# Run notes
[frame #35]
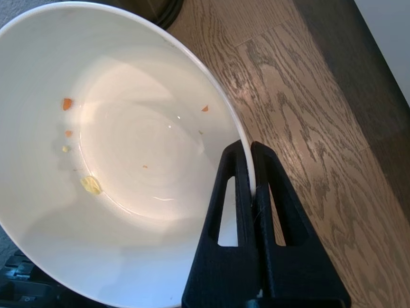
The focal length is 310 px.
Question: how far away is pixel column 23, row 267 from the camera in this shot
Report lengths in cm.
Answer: 51.7 centimeters.

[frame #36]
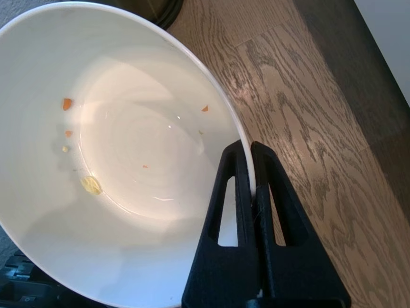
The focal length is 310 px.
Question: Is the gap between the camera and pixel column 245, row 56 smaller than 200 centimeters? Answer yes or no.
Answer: Yes.

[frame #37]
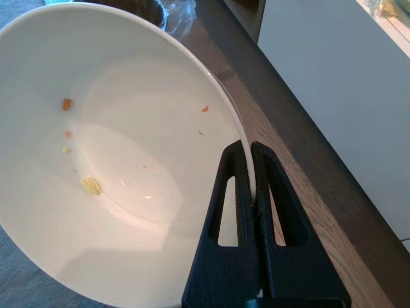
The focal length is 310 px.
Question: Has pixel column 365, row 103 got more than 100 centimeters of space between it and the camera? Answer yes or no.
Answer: No.

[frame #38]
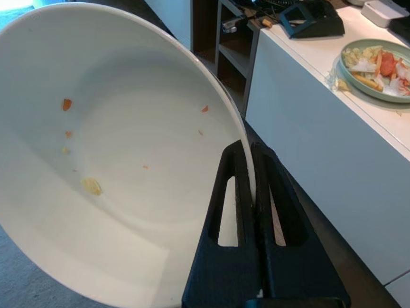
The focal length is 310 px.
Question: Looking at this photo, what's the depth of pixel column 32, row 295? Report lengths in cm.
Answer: 72.2 centimeters.

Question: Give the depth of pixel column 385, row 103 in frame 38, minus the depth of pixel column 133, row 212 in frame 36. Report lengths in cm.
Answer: 37.4 centimeters.

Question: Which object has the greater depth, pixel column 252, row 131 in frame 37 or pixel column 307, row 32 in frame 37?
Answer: Pixel column 252, row 131 in frame 37.

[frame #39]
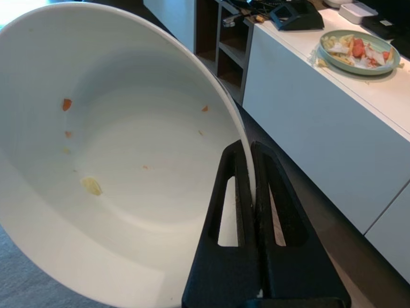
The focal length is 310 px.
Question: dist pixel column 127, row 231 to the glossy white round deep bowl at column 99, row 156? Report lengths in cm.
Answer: 4.6 centimeters.

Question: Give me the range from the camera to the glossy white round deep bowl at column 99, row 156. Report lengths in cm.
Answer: 17.3 centimeters.

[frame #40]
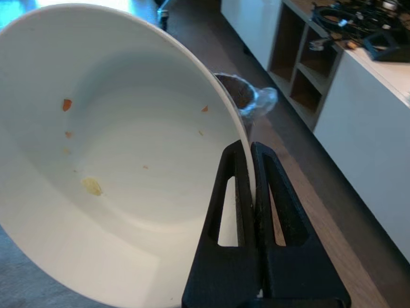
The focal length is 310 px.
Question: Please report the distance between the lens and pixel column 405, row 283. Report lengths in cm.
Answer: 76.9 centimeters.

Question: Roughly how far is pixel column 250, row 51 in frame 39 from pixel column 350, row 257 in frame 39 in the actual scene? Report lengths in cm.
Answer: 67.0 centimeters.

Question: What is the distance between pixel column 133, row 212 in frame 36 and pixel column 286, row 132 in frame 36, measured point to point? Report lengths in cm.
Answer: 48.5 centimeters.

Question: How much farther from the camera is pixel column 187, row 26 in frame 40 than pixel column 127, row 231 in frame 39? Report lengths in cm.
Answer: 160.7 centimeters.

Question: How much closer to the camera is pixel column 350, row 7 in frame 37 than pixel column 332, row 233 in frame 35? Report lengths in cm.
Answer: 14.0 centimeters.

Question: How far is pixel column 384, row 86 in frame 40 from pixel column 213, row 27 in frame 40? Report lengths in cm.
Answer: 129.9 centimeters.

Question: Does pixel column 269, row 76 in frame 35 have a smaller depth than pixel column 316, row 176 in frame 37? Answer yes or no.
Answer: Yes.

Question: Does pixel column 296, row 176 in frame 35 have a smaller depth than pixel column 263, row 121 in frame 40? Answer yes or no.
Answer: Yes.

